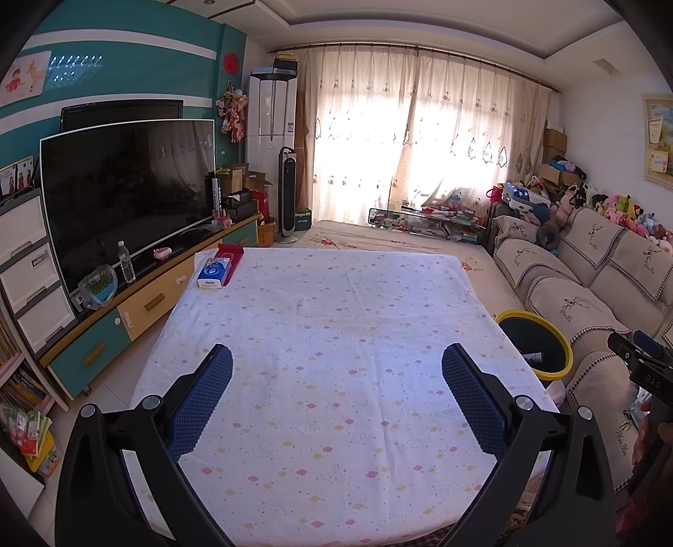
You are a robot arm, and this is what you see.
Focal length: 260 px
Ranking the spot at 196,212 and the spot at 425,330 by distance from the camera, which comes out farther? It would be the spot at 196,212.
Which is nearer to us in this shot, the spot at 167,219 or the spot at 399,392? That's the spot at 399,392.
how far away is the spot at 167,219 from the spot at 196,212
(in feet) ~1.0 ft
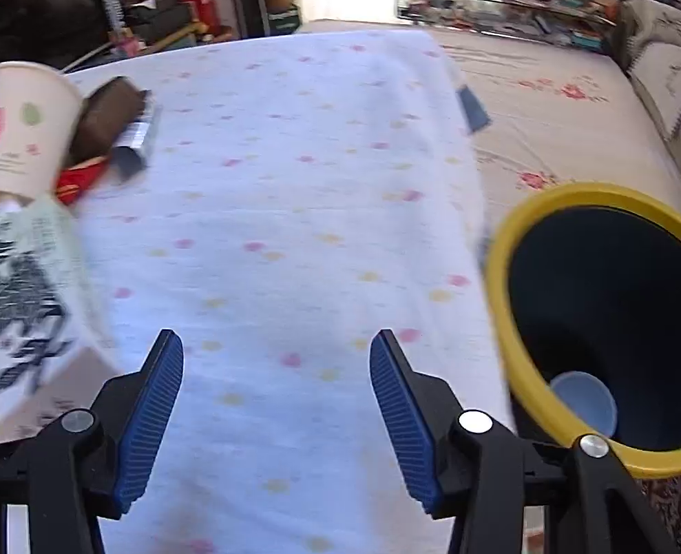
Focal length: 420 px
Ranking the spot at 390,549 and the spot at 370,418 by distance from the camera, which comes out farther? It would be the spot at 370,418.
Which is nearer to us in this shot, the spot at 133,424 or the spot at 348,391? That's the spot at 133,424.
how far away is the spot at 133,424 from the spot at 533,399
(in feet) ~0.6 ft
